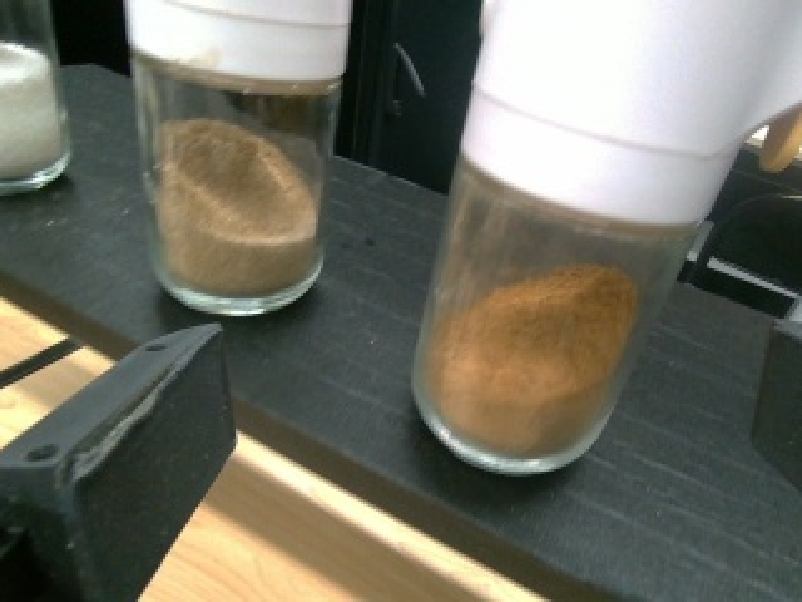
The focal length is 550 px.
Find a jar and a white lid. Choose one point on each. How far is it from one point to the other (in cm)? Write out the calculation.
Jar: pixel (236, 61), depth ~ 13.2 cm
White lid: pixel (276, 41), depth ~ 13.2 cm
Gap across the image ~ 1.1 cm
Depth gap = 13.2 - 13.2 = 0.0 cm
Total distance = sqrt(gap across the image**2 + depth gap**2) = sqrt(1.1**2 + 0.0**2) = 1.1 cm
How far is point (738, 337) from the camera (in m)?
0.229
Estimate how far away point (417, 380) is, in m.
0.149
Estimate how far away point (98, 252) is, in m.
0.183
